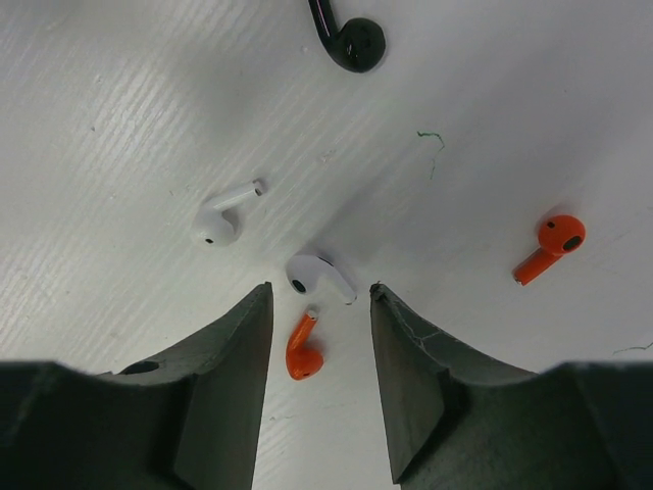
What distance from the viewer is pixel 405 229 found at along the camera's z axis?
0.507 ft

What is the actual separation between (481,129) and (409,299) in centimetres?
7.2

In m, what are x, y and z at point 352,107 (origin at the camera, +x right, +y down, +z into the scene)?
(0.009, -0.048, 0.136)

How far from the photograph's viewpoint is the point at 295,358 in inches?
6.79

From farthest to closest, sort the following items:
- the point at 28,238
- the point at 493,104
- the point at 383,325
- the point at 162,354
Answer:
the point at 28,238
the point at 493,104
the point at 383,325
the point at 162,354

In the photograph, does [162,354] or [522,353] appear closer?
[162,354]

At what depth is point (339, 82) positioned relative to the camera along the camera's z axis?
0.133 m

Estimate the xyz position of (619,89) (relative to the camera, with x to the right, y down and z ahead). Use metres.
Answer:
(0.098, -0.053, 0.132)

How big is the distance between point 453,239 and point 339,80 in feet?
0.241

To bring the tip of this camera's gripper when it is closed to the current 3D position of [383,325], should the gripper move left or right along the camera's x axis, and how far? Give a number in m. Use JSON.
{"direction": "right", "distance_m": 0.018}

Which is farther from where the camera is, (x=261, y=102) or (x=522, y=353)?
(x=522, y=353)

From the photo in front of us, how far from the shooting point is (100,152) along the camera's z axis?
144 mm

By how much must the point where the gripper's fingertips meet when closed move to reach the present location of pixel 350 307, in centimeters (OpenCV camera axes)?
(1.2, 0.9, 2.1)

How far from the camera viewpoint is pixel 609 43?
0.126 meters

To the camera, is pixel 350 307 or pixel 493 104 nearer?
pixel 493 104

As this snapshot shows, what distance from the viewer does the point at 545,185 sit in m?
0.146

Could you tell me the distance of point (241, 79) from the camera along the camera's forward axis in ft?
0.437

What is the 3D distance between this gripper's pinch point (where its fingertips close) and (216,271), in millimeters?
46

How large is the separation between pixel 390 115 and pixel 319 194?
3.8 cm

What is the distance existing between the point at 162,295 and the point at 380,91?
120 mm

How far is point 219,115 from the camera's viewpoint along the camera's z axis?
0.138 meters

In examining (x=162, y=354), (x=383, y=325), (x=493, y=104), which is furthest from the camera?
(x=493, y=104)

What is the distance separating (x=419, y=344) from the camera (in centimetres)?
8.8

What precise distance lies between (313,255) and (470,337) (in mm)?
79

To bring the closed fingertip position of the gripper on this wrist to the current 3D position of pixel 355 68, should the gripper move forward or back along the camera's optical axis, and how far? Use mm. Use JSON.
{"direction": "back", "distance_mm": 26}

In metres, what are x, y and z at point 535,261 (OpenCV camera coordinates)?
(0.082, 0.006, 0.156)

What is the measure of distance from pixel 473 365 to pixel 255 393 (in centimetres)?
5.9
